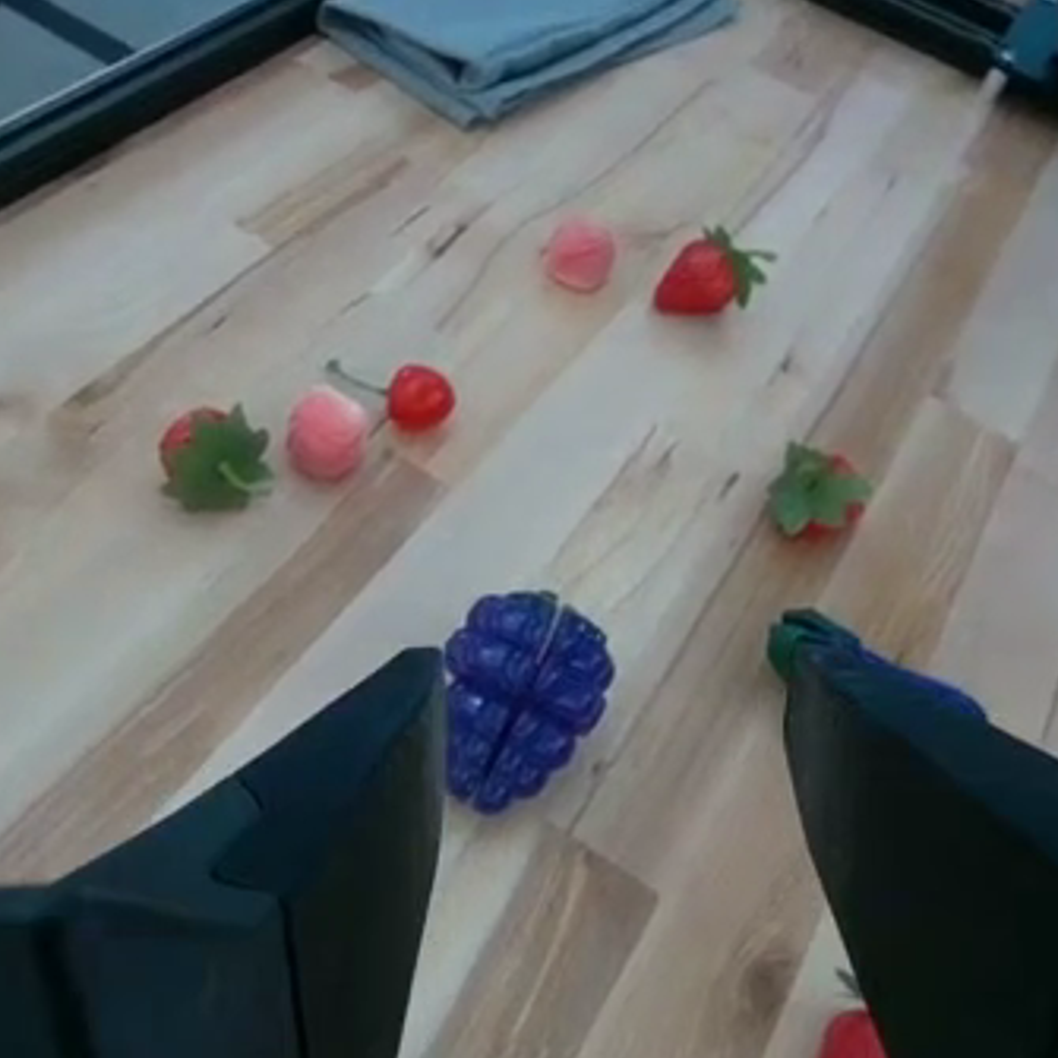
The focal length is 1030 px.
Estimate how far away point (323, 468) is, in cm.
35.8
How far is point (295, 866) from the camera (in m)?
0.061
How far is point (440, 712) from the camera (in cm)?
9.7
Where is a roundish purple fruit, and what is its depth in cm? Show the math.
Location: (529, 693)
Edge pixels: (527, 591), (532, 793)
Span in pixels = sqrt((532 - 527)^2 + (793 - 591)^2) = 202 px
Physical span ≈ 5.7 cm
Depth = focal length * physical span / span in pixels = 1030 * 5.7 / 202 = 29.1 cm
